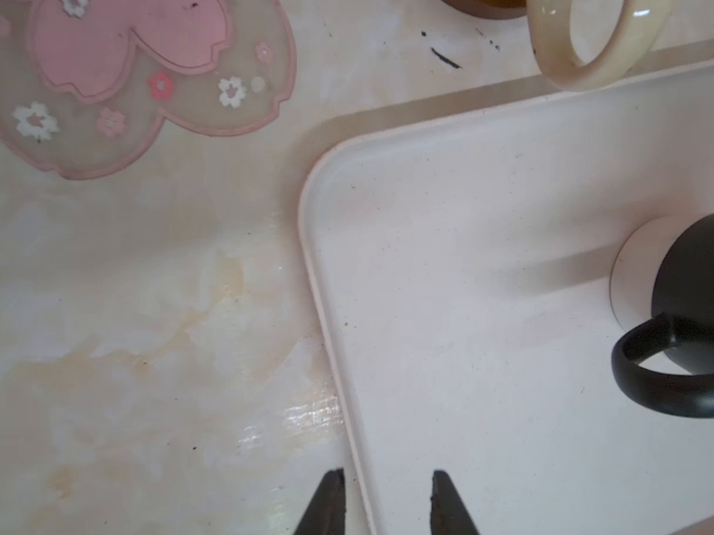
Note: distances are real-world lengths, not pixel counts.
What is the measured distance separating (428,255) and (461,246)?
0.057 feet

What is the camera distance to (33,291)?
17.5cm

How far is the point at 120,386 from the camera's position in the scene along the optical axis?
0.610ft

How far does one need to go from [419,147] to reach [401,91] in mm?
25

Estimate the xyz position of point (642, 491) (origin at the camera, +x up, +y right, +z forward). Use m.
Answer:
(-0.130, 0.177, 0.232)

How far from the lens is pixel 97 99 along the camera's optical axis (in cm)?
16.6

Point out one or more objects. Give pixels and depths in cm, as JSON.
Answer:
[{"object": "bare pink flower coaster", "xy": [106, 29], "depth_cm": 16.1}]

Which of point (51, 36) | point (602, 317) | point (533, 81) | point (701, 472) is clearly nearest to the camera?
point (51, 36)

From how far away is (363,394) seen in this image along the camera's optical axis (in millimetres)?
198

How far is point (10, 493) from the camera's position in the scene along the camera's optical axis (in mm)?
188

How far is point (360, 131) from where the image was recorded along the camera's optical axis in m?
0.18

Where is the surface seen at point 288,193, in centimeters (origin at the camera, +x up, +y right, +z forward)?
(3.1, -3.0, 18.1)

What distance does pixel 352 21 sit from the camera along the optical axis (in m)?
0.17

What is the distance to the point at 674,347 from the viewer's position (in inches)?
6.60

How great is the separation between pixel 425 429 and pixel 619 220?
0.481 ft

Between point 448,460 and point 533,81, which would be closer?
point 533,81

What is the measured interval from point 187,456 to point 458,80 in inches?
8.25

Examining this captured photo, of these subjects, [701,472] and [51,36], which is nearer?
[51,36]
